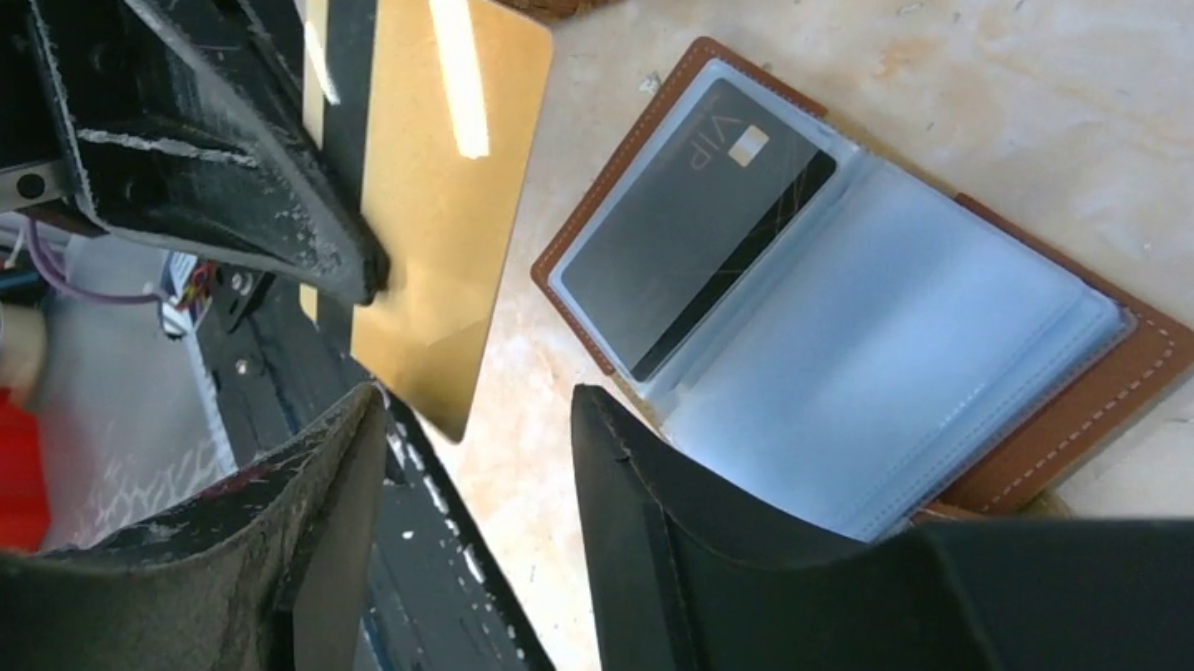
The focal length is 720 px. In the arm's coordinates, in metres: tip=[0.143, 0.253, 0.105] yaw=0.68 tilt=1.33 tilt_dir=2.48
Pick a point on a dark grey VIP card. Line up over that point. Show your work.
Dark grey VIP card: at (701, 236)
Where the gripper would land: (481, 397)
Gap right in the picture ≈ 0.014 m
Gap up in the picture ≈ 0.062 m
Picture right, in the arm's axes = (cos(yaw), sin(yaw)) = (cos(0.68), sin(0.68)) = (0.778, 0.629)
Picture up, in the arm's axes = (-sin(yaw), cos(yaw)) = (-0.629, 0.778)
Move = gap right × picture right + gap up × picture up = 0.014 × (0.778, 0.629) + 0.062 × (-0.629, 0.778) = (-0.028, 0.057) m
Target = tip + move = (0.143, 0.253) + (-0.028, 0.057) = (0.115, 0.310) m
Distance to move = √((-0.028)² + 0.057²) = 0.064 m
Lined up to begin with (within 0.02 m)? 0.064 ≥ 0.02, so no
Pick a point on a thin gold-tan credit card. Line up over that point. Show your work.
Thin gold-tan credit card: at (444, 178)
Where the gripper would land: (481, 397)
Gap right in the picture ≈ 0.024 m, ignoring height (the point only appears left of the landing spot because of the viewpoint)
Gap up in the picture ≈ 0.027 m
Picture right, in the arm's axes = (cos(yaw), sin(yaw)) = (cos(0.68), sin(0.68)) = (0.778, 0.629)
Picture up, in the arm's axes = (-sin(yaw), cos(yaw)) = (-0.629, 0.778)
Move = gap right × picture right + gap up × picture up = 0.024 × (0.778, 0.629) + 0.027 × (-0.629, 0.778) = (0.002, 0.036) m
Target = tip + move = (0.143, 0.253) + (0.002, 0.036) = (0.145, 0.289) m
Distance to move = √(0.002² + 0.036²) = 0.036 m
Lined up to begin with (within 0.02 m)? 0.036 ≥ 0.02, so no
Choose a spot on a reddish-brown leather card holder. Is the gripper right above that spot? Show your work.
Reddish-brown leather card holder: at (1060, 412)
Where the gripper would land: (481, 397)
Gap right in the picture ≈ 0.088 m
Gap up in the picture ≈ -0.003 m
Picture right, in the arm's axes = (cos(yaw), sin(yaw)) = (cos(0.68), sin(0.68)) = (0.778, 0.629)
Picture up, in the arm's axes = (-sin(yaw), cos(yaw)) = (-0.629, 0.778)
Move = gap right × picture right + gap up × picture up = 0.088 × (0.778, 0.629) + (-0.003) × (-0.629, 0.778) = (0.070, 0.053) m
Target = tip + move = (0.143, 0.253) + (0.070, 0.053) = (0.213, 0.306) m
Distance to move = √(0.070² + 0.053²) = 0.088 m
Lined up (within 0.02 m)? 0.088 ≥ 0.02, so no
